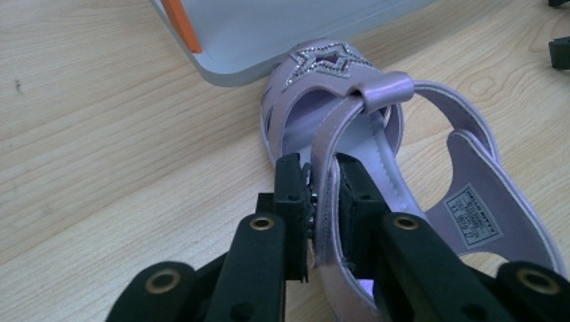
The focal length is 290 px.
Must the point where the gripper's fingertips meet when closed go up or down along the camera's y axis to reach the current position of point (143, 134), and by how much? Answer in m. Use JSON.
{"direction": "up", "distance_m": 0.024}

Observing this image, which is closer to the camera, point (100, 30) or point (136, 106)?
point (136, 106)

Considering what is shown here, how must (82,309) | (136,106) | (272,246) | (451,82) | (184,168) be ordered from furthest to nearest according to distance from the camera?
1. (451,82)
2. (136,106)
3. (184,168)
4. (82,309)
5. (272,246)

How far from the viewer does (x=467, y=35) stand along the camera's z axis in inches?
9.23

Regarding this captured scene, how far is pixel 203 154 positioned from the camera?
0.564 feet

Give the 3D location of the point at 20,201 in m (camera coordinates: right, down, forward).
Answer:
(-0.140, 0.022, 0.154)

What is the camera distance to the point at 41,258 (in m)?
0.141

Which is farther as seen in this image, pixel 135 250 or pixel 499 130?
pixel 499 130

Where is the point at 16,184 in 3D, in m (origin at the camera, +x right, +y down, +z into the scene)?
(-0.147, 0.013, 0.159)

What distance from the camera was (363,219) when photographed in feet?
0.246

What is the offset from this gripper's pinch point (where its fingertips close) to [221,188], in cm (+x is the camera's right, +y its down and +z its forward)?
(-4.5, 0.8, 4.8)

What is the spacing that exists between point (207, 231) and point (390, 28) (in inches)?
8.21

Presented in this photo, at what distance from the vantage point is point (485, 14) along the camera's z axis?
0.249 m

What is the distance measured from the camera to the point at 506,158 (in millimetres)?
178

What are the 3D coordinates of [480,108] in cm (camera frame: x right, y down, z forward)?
(13.3, -3.6, 19.7)

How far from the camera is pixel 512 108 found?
198mm

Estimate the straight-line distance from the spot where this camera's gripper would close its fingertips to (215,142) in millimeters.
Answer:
83

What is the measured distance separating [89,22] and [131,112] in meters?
0.104

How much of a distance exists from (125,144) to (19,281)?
0.267 ft

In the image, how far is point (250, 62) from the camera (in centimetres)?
19.6

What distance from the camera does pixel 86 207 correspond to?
0.504 feet

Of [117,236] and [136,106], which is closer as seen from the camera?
[117,236]

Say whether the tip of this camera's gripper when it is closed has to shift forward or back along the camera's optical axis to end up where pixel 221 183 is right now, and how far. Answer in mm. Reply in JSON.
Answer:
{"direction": "forward", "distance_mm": 50}

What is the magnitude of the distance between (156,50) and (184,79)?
0.038 m

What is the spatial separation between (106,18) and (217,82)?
0.119 m

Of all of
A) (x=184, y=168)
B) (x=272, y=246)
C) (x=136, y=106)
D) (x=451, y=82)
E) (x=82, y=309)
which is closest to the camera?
(x=272, y=246)

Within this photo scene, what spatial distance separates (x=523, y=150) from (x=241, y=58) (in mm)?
191
